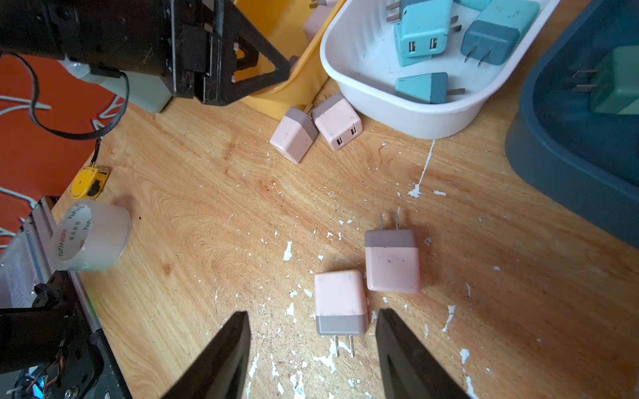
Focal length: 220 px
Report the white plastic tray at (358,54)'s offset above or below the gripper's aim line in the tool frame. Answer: Up by 10.7 cm
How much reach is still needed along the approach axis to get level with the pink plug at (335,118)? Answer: About 18.6 cm
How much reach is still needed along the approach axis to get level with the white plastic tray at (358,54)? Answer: About 24.6 cm
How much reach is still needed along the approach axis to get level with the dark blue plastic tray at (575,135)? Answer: About 12.1 cm
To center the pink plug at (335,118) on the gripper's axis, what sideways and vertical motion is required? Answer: Right by 2.3 cm and up by 4.8 cm
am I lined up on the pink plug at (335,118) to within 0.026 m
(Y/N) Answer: N
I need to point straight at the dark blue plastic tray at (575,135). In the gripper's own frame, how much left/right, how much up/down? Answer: Right by 21.2 cm and up by 4.7 cm
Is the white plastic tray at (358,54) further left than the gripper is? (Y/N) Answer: N
